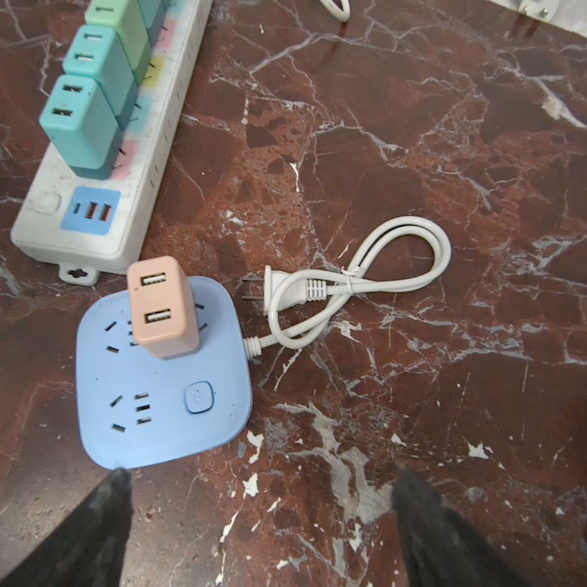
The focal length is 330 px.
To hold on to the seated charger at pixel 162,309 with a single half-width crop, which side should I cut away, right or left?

Right.

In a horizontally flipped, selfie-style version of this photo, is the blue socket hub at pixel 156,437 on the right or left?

Right.

